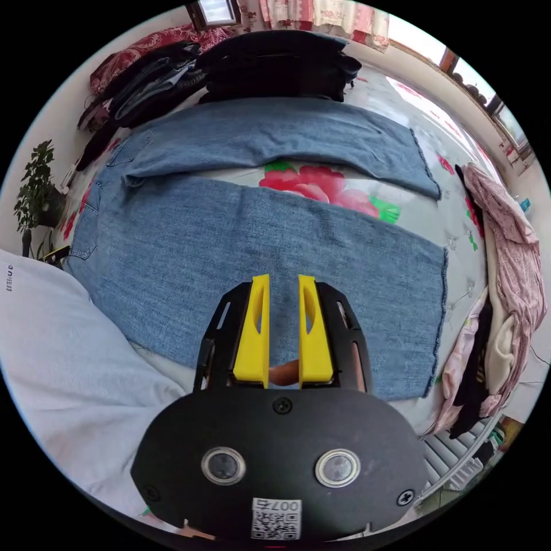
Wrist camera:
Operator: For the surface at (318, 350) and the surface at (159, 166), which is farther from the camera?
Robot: The surface at (159, 166)
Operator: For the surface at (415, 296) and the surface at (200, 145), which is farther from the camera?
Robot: The surface at (200, 145)
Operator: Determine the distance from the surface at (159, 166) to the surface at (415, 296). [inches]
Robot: 20.0 in
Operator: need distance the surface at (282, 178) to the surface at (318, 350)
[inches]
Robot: 9.9 in
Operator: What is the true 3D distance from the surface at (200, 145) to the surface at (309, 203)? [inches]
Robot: 10.2 in
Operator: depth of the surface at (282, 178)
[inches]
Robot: 9.0 in
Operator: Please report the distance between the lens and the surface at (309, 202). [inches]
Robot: 8.5 in
